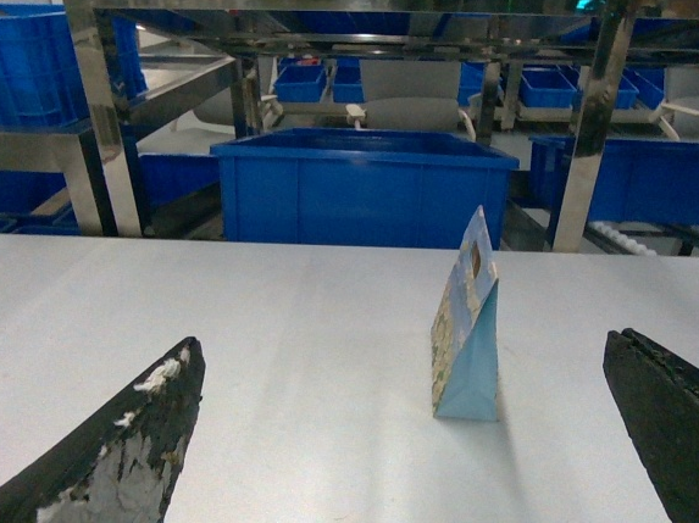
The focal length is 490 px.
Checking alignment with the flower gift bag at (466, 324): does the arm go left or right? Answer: right
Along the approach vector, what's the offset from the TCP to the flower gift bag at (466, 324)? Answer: 232 mm
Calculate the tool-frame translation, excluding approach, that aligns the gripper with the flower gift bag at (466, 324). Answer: right 71 mm, down 189 mm
